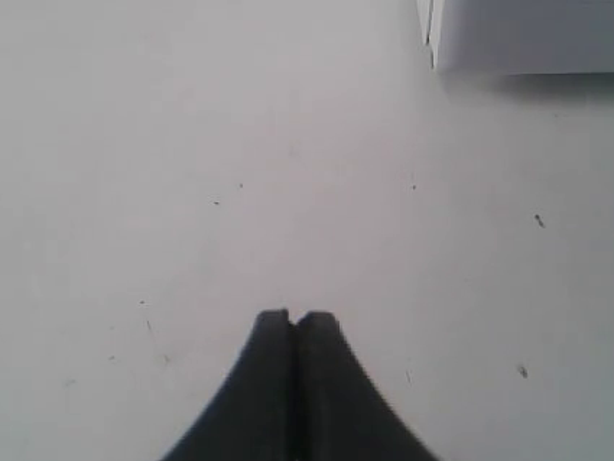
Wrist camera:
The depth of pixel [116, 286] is thirty centimetres.
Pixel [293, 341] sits ten centimetres from the camera.
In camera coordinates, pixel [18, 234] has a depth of thirty-two centimetres.
